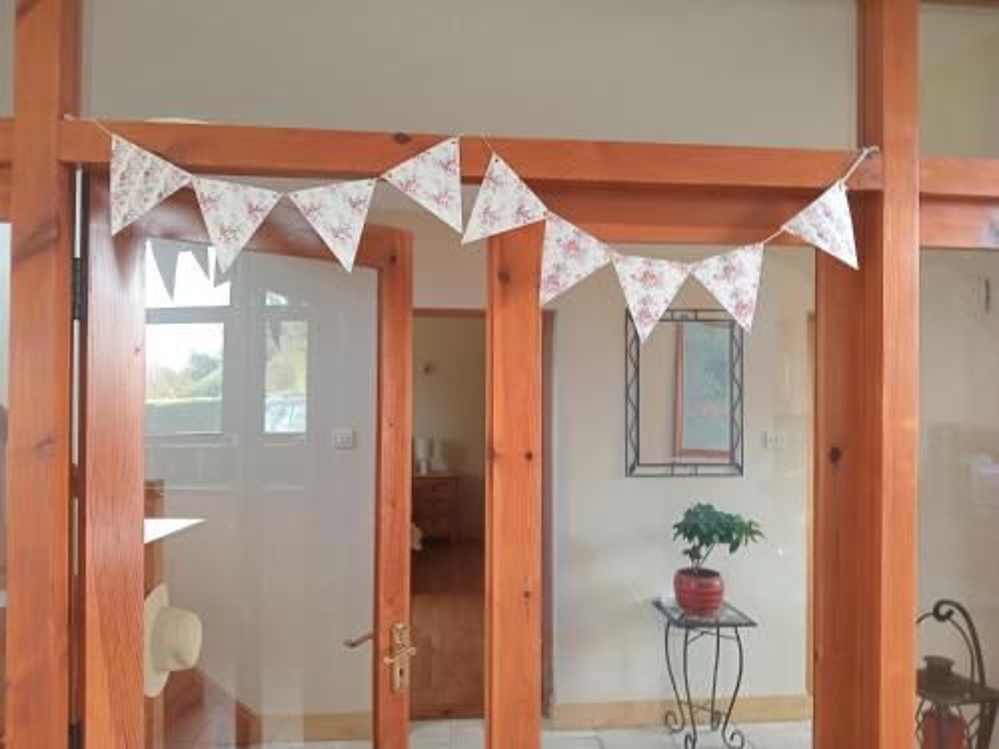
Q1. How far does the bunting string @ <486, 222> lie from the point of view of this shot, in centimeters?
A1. 199.4 centimeters, roughly.

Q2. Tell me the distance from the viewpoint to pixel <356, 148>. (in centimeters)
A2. Pixel <356, 148> sits about 195.6 centimeters away.

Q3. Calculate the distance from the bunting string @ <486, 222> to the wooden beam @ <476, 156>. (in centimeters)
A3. About 15.4 centimeters apart.

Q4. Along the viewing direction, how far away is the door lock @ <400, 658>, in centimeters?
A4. The camera is 235.3 centimeters from the door lock @ <400, 658>.

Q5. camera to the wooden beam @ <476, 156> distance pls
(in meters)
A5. Looks like 1.993 meters.

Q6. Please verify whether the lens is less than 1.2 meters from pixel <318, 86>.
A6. no

